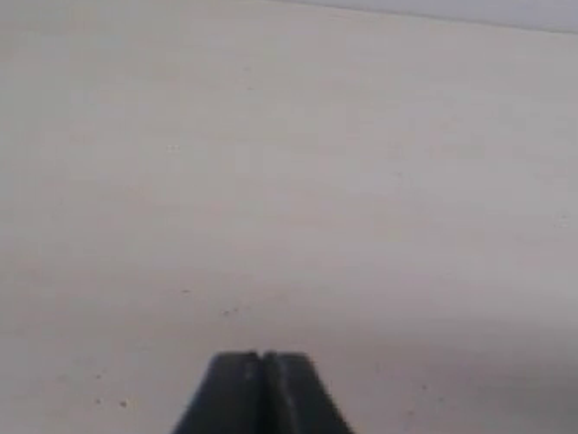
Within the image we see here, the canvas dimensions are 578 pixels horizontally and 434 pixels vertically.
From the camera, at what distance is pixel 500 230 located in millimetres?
454

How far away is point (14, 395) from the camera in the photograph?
32.9 cm

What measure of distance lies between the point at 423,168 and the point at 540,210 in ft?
0.22

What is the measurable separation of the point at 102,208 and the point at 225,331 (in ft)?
0.34

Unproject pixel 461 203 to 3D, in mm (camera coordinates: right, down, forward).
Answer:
(94, -8, 470)

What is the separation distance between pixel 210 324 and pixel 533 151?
0.25 metres

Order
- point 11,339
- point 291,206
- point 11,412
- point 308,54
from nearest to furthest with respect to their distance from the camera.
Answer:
1. point 11,412
2. point 11,339
3. point 291,206
4. point 308,54

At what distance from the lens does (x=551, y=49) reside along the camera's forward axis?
25.46 inches

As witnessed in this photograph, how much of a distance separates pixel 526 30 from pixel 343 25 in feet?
0.48

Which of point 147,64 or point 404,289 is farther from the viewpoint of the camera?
point 147,64

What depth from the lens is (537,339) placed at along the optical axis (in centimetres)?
39.1

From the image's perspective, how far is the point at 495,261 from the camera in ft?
1.42

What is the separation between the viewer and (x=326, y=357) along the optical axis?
0.36 metres

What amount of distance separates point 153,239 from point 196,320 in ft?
0.19

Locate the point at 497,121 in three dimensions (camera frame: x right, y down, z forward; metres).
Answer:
(0.133, -0.061, 0.547)

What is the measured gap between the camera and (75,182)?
1.453ft

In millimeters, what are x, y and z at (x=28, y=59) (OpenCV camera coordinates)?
(-168, -102, 543)

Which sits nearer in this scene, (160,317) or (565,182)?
(160,317)

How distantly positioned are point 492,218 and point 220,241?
14.9cm

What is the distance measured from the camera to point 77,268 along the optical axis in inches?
15.37

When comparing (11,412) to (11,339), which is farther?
(11,339)

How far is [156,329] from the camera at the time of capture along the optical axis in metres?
0.37

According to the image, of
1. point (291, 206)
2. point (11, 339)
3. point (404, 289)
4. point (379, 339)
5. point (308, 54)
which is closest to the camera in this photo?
point (11, 339)
